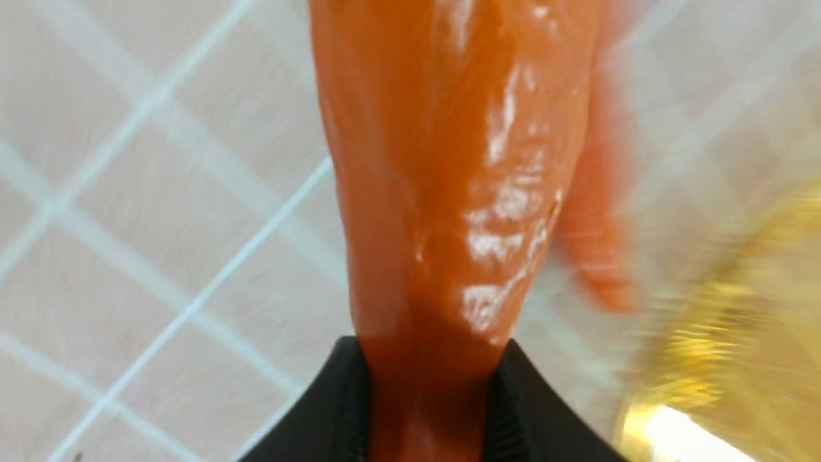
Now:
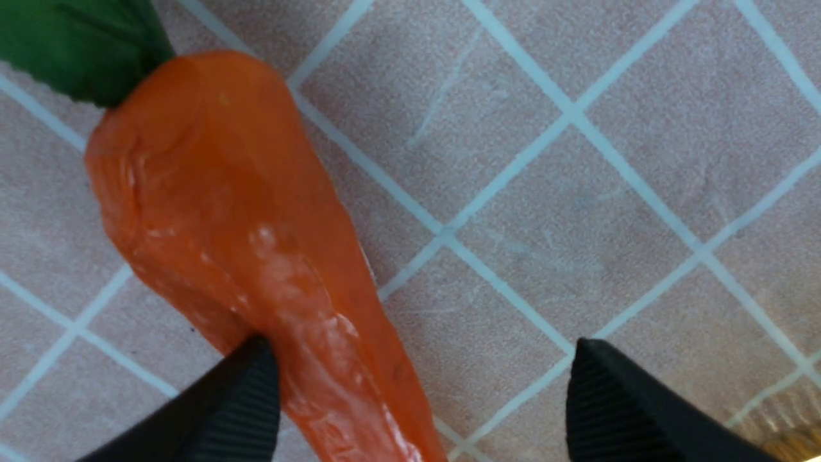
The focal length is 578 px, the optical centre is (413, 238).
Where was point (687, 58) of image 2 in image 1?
out of view
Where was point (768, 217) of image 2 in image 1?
out of view
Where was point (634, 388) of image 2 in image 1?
on the gripper
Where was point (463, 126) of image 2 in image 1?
out of view
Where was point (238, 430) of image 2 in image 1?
on the gripper
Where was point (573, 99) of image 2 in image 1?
out of view
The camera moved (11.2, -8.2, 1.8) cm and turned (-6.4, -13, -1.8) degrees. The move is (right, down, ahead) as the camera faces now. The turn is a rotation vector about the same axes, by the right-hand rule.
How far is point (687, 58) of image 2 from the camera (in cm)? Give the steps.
Match in image 1: out of view, so can't triangulate
Depth: about 12.4 cm
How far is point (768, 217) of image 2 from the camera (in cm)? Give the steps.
Match in image 1: out of view, so can't triangulate
Depth: about 13.7 cm
